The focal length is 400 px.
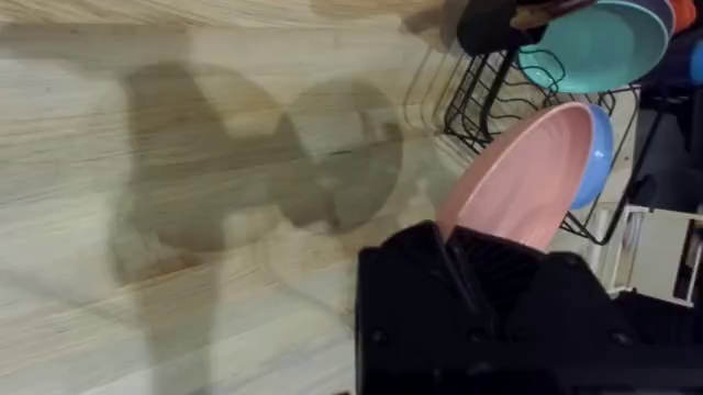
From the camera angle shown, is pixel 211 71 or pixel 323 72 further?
pixel 323 72

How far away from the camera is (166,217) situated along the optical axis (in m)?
0.383

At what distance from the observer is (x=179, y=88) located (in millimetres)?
370

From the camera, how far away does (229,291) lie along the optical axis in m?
0.430

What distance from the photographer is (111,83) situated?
341 mm

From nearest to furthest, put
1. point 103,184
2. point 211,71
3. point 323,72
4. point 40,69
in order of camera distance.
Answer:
point 40,69 → point 103,184 → point 211,71 → point 323,72

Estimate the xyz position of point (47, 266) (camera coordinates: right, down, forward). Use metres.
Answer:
(-0.255, 0.055, 0.340)

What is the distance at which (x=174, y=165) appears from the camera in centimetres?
37.9

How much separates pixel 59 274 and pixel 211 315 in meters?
0.143

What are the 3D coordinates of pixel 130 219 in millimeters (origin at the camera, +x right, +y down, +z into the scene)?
(-200, 17, 367)

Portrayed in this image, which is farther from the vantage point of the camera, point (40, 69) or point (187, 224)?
point (187, 224)

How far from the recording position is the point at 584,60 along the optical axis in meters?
0.588

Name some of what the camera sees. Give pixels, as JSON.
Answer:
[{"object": "plate", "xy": [517, 187]}]

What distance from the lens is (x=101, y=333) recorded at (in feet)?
1.216

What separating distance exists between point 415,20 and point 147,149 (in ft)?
1.144

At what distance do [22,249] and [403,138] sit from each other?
40.8 centimetres

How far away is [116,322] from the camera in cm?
37.7

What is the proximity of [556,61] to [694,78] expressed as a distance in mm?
279
